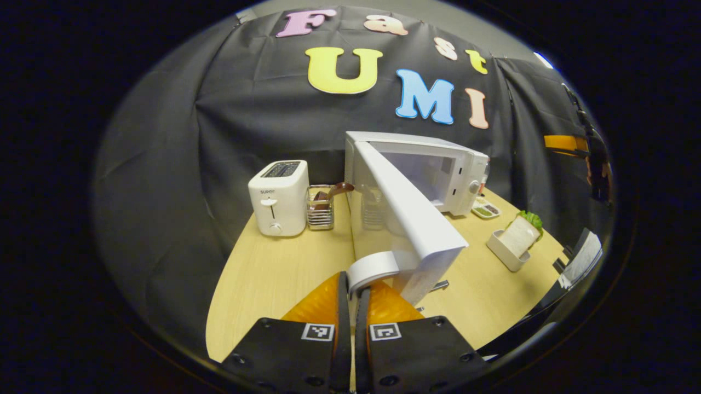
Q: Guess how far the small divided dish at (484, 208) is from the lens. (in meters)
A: ~0.611 meters.
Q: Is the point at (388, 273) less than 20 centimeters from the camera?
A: Yes.
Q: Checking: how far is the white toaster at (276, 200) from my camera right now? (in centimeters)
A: ~38.0 centimeters.
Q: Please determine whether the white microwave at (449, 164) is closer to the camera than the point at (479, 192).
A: Yes.
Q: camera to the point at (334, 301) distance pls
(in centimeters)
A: ~9.4 centimeters.
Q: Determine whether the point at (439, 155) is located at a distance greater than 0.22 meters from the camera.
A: Yes.
